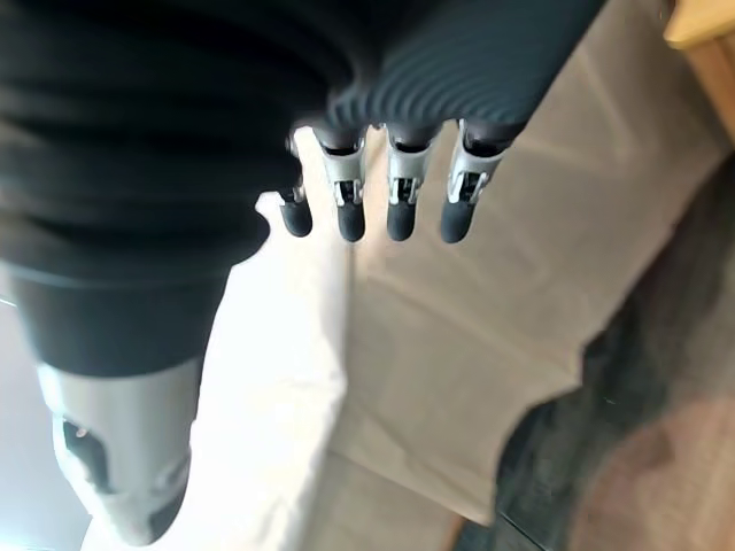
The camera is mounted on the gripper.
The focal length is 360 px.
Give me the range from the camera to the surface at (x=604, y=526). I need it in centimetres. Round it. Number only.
57
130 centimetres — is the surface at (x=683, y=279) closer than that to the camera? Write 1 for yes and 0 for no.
1
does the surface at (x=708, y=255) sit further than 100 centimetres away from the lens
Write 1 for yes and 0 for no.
0
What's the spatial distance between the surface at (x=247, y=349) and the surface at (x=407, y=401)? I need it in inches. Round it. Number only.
8
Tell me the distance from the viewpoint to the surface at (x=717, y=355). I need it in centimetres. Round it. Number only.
55
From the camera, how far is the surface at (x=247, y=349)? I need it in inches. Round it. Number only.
16
